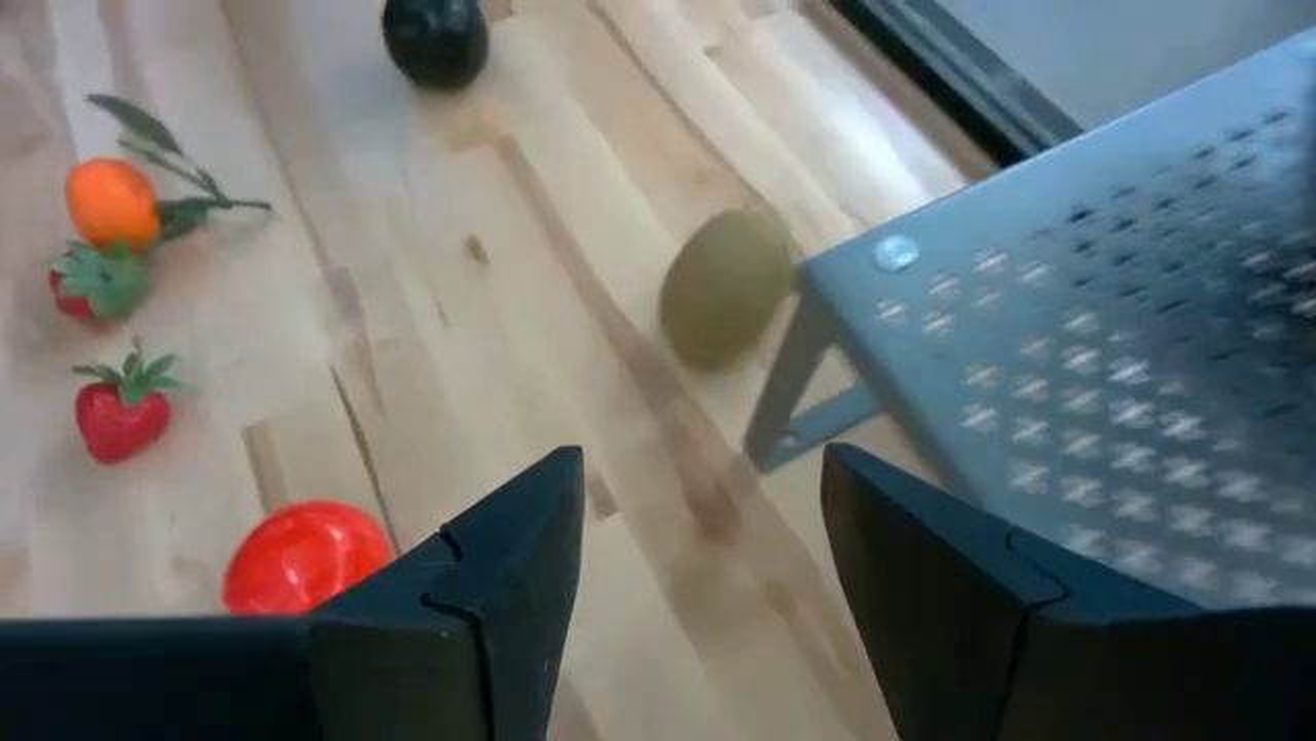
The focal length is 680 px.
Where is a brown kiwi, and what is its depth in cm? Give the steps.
Position in the image: (724, 287)
Endpoints: (679, 356), (774, 214)
Size in the image = √((774 - 679)² + (356 - 214)²) = 171 px
Physical size ≈ 7.5 cm
Distance from the camera = focal length × physical size / size in the image = 680 × 7.5 / 171 = 29.8 cm
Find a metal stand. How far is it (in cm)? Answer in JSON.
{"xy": [1090, 309], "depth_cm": 16.5}
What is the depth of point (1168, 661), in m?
0.045
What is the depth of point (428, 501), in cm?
28.0
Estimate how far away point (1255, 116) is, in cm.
19.6
